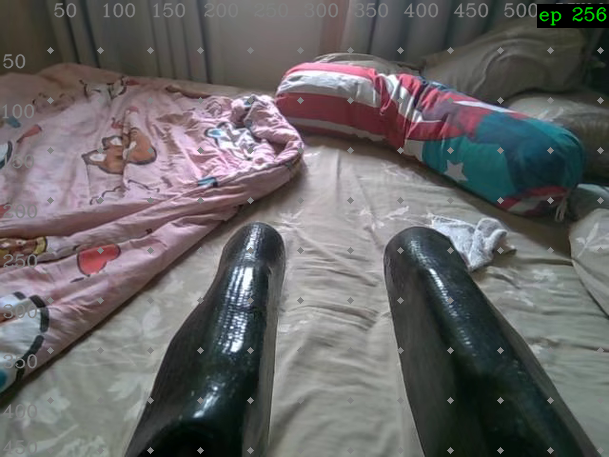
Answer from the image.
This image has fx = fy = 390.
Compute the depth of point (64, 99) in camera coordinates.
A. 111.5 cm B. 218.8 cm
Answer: A.
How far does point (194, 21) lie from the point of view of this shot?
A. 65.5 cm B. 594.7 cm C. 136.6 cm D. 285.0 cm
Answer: C.
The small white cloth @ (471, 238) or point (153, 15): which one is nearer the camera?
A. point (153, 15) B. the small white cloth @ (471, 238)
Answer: B.
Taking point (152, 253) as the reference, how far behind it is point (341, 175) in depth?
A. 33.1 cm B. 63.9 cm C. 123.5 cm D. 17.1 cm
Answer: A.
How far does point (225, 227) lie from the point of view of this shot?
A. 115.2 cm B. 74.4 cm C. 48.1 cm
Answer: B.
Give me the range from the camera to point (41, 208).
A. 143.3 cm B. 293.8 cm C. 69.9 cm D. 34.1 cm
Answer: C.
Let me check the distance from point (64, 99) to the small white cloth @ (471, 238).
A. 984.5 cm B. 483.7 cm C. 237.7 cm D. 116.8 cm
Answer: D.
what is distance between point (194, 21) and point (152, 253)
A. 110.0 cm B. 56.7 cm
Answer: A.
